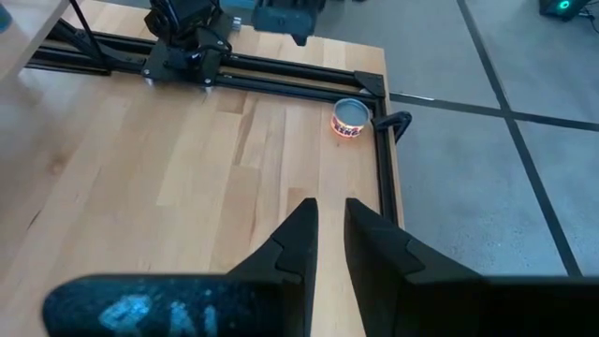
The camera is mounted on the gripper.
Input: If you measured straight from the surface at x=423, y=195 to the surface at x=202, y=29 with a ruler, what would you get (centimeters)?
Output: About 131.4 centimeters.
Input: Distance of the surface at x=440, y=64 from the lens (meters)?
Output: It's 2.135 meters away.
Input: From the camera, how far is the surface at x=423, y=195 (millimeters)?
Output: The depth is 1515 millimeters.
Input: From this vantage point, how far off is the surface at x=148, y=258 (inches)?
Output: I'd say 15.4 inches.
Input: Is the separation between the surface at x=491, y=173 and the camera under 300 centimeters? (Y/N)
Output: Y
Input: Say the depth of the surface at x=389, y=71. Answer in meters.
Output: Somewhere near 2.007 meters.
